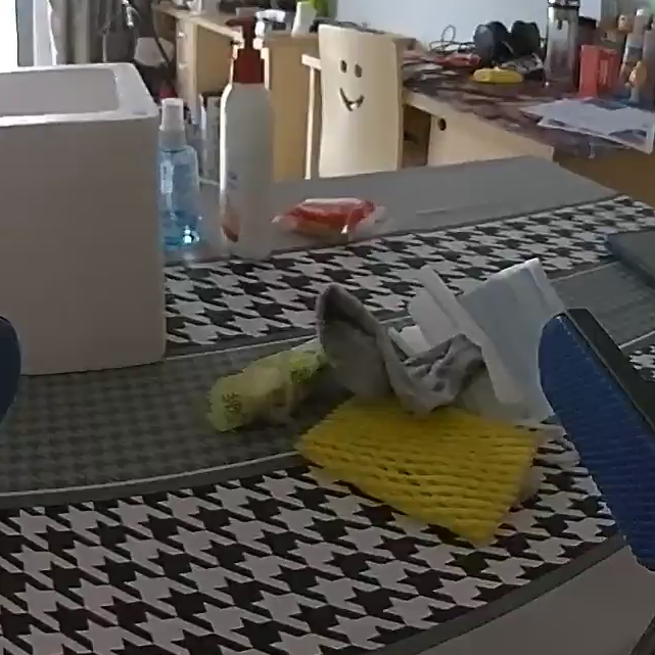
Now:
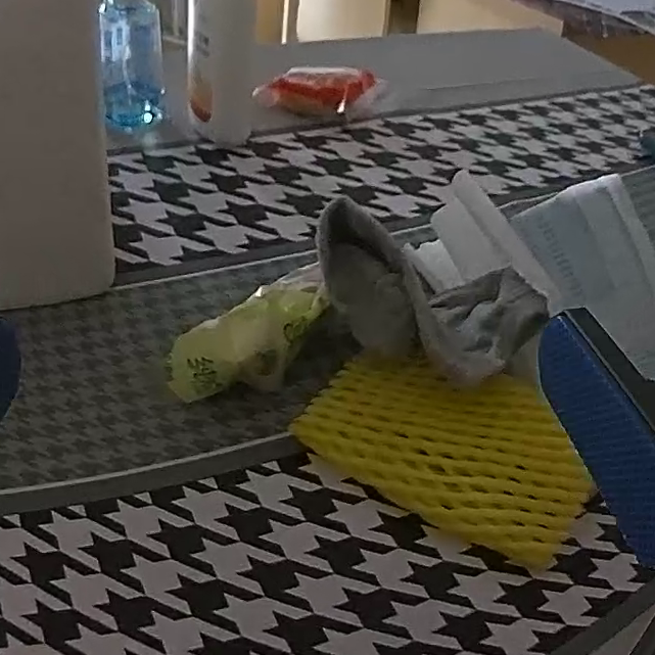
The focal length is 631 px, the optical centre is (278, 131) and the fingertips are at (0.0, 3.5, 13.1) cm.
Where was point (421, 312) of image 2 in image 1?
[391, 363]
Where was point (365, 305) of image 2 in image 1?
[350, 360]
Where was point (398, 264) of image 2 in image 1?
[372, 330]
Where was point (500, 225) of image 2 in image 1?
[453, 304]
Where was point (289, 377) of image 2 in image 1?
[296, 413]
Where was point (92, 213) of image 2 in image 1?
[149, 303]
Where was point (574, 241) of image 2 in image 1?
[505, 308]
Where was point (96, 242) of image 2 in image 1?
[152, 325]
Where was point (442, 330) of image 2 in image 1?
[409, 378]
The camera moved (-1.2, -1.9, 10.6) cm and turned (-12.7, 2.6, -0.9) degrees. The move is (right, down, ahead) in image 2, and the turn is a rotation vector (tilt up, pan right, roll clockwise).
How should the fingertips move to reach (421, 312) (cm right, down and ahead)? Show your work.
Same point in image 1: (391, 363)
Lens distortion: too large to triangulate
Depth by eye ~ 22.8 cm
Right of the camera ~ 5.4 cm
Down from the camera ~ 6.8 cm
Offset = (right, down, depth) - fingertips = (5.4, 6.8, 22.8) - (0.0, 3.5, 13.1) = (5.4, 3.3, 9.7) cm
Between the fingers? no
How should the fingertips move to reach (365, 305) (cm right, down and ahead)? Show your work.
Same point in image 1: (350, 360)
Lens distortion: too large to triangulate
Depth by eye ~ 24.4 cm
Right of the camera ~ 3.5 cm
Down from the camera ~ 6.9 cm
Offset = (right, down, depth) - fingertips = (3.5, 6.9, 24.4) - (0.0, 3.5, 13.1) = (3.5, 3.4, 11.3) cm
Between the fingers? no
